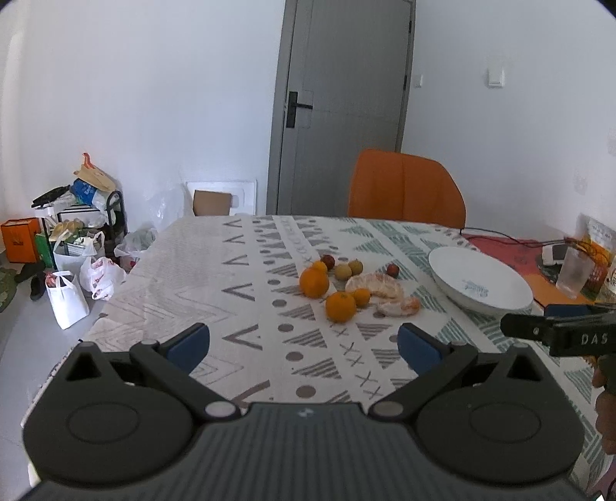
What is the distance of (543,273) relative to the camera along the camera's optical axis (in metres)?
0.550

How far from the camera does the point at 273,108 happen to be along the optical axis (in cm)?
156.2

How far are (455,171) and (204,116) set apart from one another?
1461 mm

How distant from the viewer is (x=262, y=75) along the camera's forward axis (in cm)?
146.1

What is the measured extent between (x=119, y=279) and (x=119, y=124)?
0.991 meters

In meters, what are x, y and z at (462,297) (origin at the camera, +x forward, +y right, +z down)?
(0.364, 0.223, 0.057)

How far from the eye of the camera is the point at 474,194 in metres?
1.164

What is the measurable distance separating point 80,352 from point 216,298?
0.293m

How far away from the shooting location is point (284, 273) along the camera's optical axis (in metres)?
0.426

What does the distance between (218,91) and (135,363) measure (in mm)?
1784

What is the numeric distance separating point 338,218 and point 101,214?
155.0 centimetres

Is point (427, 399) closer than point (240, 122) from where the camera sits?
Yes

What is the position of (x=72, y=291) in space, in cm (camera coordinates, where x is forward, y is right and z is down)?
(103.1, -112.4, 16.5)

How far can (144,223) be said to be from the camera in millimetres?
1698

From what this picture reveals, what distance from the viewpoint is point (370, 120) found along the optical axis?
1.697 metres

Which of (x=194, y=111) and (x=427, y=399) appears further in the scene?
(x=194, y=111)

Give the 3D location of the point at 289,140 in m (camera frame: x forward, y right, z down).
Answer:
(1.672, -0.103, -0.723)

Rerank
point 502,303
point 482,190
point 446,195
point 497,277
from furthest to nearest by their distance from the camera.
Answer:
point 482,190, point 446,195, point 497,277, point 502,303

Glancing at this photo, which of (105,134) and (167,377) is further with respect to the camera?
(105,134)

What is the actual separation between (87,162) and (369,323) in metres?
1.964

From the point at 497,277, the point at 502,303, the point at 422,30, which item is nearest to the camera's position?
the point at 502,303

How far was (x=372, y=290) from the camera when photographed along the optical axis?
0.399 m

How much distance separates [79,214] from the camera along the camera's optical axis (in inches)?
56.16
